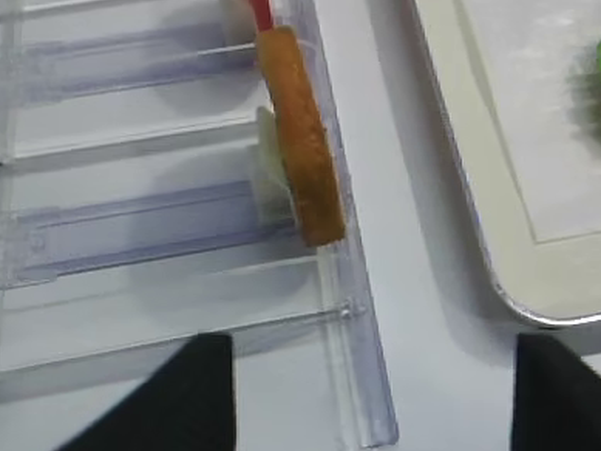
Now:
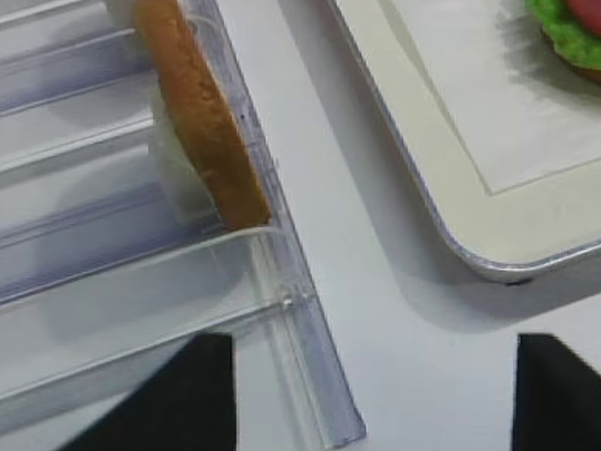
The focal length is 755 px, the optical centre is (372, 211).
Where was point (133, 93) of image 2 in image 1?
[230, 88]
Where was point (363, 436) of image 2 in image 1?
[396, 441]
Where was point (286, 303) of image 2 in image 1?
[343, 312]
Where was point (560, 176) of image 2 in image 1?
out of view
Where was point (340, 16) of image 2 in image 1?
[427, 50]
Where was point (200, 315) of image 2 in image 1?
[266, 310]
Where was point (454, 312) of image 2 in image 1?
[489, 346]
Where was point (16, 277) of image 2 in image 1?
[112, 246]
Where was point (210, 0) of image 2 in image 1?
[308, 9]
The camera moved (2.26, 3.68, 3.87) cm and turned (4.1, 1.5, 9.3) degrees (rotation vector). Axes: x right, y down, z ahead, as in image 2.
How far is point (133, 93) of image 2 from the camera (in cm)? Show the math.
Same point in image 1: (230, 88)
Lens distortion: small
Without the rotation = (230, 88) rotated by (-4.1, -1.5, -9.3) degrees = (197, 168)
Shift in y = 168 - 93 = 75 px
Pixels from centre = 168 - 211 = -43 px
Depth = (focal length * move down - pixels from centre * move ahead) / shift = (755 * 3.68 - (-43) * 3.87) / 75 = (2778.4 - (-166.41)) / 75 = 2944.81 / 75 = 39.3 cm
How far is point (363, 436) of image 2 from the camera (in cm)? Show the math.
Same point in image 1: (396, 441)
Lens distortion: small
Without the rotation = (396, 441) rotated by (-4.1, -1.5, -9.3) degrees = (419, 495)
Shift in y = 495 - 436 = 59 px
Pixels from centre = 495 - 211 = 284 px
Depth = (focal length * move down - pixels from centre * move ahead) / shift = (755 * 3.68 - 284 * 3.87) / 59 = (2778.4 - 1099.08) / 59 = 1679.32 / 59 = 28.5 cm
